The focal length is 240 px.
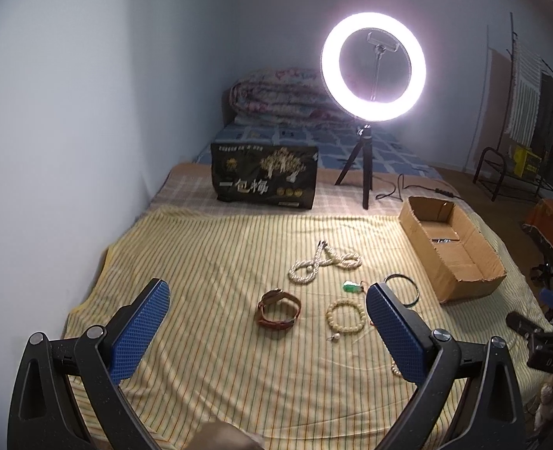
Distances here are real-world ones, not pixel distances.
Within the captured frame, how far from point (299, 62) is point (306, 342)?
5.337ft

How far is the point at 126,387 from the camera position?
208 millimetres

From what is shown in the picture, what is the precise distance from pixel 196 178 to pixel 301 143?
530 millimetres

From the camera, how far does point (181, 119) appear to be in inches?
27.12

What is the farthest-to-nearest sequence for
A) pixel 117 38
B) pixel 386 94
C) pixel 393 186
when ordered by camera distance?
pixel 393 186, pixel 386 94, pixel 117 38

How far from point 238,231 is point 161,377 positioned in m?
0.31

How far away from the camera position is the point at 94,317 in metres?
0.28

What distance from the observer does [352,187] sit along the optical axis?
65.5 centimetres

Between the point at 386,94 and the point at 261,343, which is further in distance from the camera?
the point at 386,94

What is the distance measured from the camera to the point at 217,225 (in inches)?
18.84

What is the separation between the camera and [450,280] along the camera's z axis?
307 millimetres

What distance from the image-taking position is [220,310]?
12.91 inches

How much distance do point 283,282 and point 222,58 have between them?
120.1 centimetres

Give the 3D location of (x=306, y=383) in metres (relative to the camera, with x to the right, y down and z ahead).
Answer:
(0.039, 0.196, 0.248)

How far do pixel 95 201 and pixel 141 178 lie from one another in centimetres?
17.4

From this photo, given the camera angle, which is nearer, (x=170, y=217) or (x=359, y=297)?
(x=359, y=297)

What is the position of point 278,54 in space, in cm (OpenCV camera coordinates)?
(2.9, -112.7, 130.7)

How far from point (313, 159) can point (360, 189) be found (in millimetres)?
225

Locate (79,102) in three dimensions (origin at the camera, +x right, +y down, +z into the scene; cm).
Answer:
(-32.0, -19.6, 25.1)

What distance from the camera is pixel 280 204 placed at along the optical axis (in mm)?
550

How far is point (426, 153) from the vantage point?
1.78 meters

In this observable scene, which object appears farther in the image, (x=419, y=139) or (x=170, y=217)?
(x=419, y=139)

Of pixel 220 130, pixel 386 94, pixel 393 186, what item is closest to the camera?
pixel 386 94
